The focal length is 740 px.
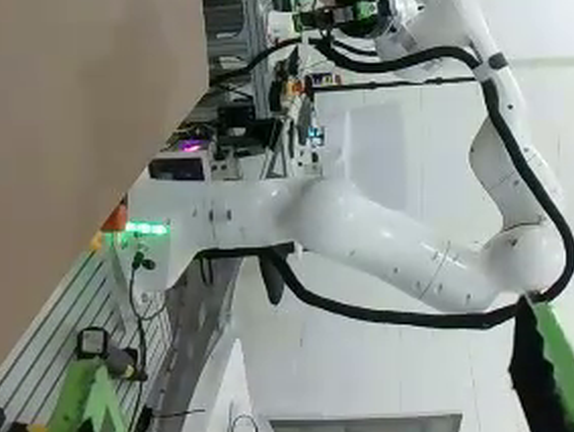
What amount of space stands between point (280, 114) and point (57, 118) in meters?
2.30

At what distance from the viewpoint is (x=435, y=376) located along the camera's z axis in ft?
12.59

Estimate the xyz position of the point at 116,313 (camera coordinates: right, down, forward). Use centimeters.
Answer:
(-27.1, 15.7, 114.6)

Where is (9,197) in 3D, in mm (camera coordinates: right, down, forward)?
(-229, -13, 578)

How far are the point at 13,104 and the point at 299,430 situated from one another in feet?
3.04

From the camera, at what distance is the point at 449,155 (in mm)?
4350

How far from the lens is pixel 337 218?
107.5 cm

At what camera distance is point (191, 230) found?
3.774 feet

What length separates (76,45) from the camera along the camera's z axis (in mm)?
706

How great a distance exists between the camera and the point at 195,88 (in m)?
1.18

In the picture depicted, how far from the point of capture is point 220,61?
2879 millimetres

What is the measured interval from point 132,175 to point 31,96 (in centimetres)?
27.2

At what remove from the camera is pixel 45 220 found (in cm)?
64.6

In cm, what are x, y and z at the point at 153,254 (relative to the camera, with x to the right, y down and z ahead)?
(-21.4, 6.3, 116.7)

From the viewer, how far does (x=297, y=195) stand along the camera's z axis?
3.656 feet
